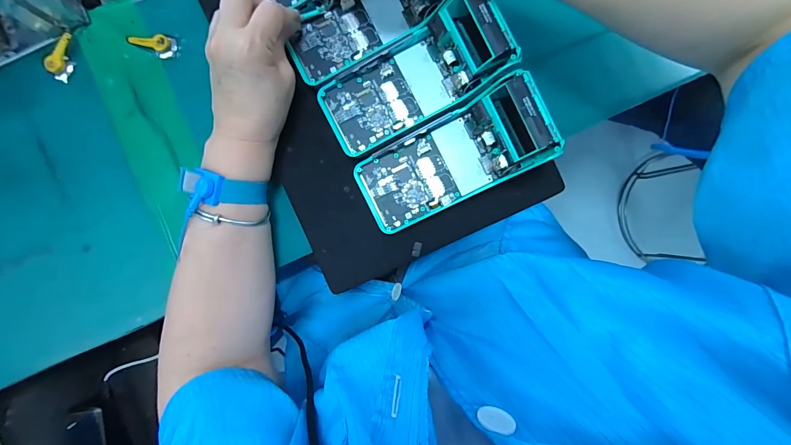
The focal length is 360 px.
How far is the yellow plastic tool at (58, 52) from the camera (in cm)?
36.1
